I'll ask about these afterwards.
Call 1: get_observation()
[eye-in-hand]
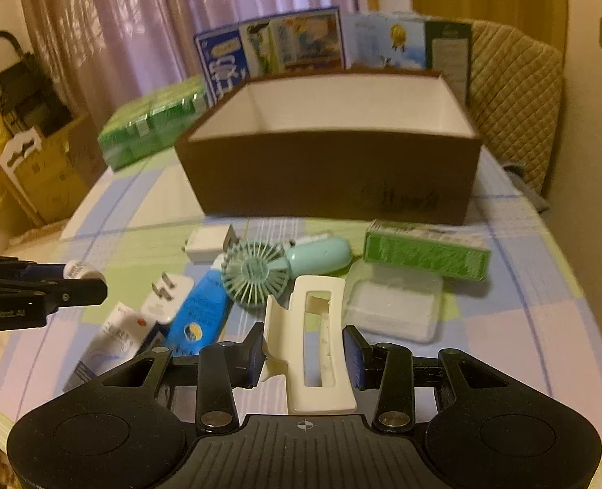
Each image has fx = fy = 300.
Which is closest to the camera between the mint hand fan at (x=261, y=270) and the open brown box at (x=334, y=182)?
the mint hand fan
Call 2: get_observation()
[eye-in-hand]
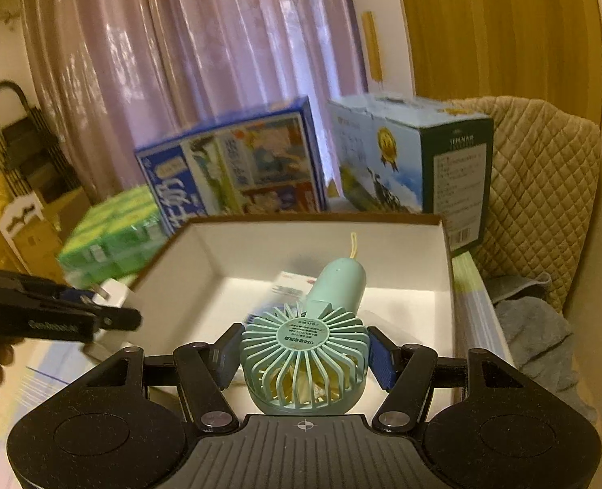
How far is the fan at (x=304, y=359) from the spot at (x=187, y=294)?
approximately 347 millimeters
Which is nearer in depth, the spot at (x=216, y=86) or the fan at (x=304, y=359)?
the fan at (x=304, y=359)
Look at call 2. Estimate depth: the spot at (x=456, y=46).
approximately 399 millimeters
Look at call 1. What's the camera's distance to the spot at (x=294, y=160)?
approximately 311 millimeters
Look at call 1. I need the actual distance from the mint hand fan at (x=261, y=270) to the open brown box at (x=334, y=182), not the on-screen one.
approximately 127 millimeters
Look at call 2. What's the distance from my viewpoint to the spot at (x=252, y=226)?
approximately 389 millimeters
